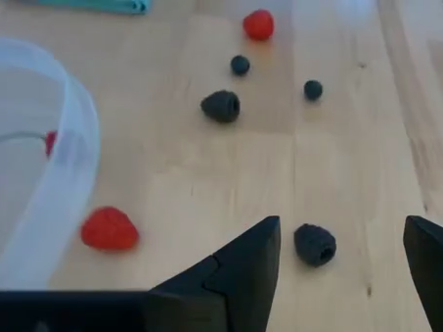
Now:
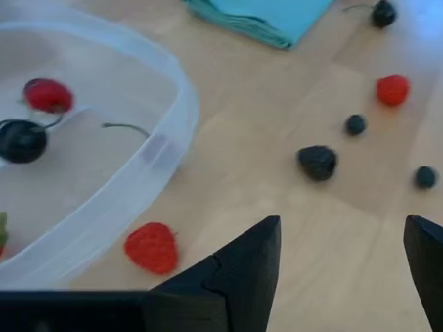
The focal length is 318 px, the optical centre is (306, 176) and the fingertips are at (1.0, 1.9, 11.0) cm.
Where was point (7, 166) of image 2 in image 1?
out of view
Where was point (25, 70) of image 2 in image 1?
out of view
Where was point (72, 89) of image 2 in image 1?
out of view
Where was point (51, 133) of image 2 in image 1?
out of view
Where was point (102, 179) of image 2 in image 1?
[28, 190]
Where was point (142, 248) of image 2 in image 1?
[101, 233]
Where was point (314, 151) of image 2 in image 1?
[216, 98]
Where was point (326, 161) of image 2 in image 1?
[229, 103]
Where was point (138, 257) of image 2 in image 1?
[100, 242]
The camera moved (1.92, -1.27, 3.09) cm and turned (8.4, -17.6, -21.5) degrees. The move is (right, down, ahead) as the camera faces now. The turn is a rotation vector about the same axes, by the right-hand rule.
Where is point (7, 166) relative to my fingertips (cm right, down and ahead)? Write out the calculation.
In image 1: out of view, so can't triangulate
Estimated depth ≈ 17.7 cm
Right of the camera ≈ -16.9 cm
Down from the camera ≈ -0.6 cm
Offset = (right, down, depth) - fingertips = (-16.9, -0.6, 17.7) - (1.0, 1.9, 11.0) = (-17.9, -2.5, 6.7) cm
Between the fingers? no
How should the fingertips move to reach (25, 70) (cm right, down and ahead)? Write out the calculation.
In image 1: out of view, so can't triangulate
Estimated depth ≈ 21.9 cm
Right of the camera ≈ -19.6 cm
Down from the camera ≈ -7.5 cm
Offset = (right, down, depth) - fingertips = (-19.6, -7.5, 21.9) - (1.0, 1.9, 11.0) = (-20.6, -9.4, 10.9) cm
Between the fingers? no
